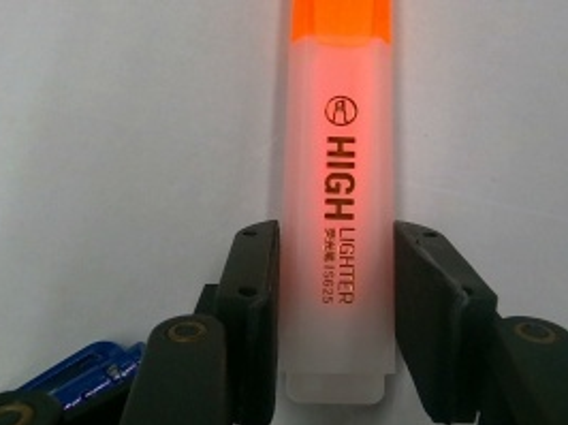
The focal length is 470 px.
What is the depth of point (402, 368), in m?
0.095
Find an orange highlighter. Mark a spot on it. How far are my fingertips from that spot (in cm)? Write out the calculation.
Where the fingertips would meet: at (346, 264), depth ≈ 11.2 cm
Orange highlighter: at (334, 336), depth ≈ 9.2 cm
Ahead = object depth − fingertip depth = 9.2 − 11.2 = -2.0 cm
Right of the fingertips ≈ -0.4 cm
Down from the fingertips ≈ 1.4 cm
Distance = √(ahead² + right² + down²) = √((-2.0)² + (-0.4)² + 1.4²) = 2.5 cm
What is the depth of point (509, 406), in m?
0.067
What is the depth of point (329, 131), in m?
0.093
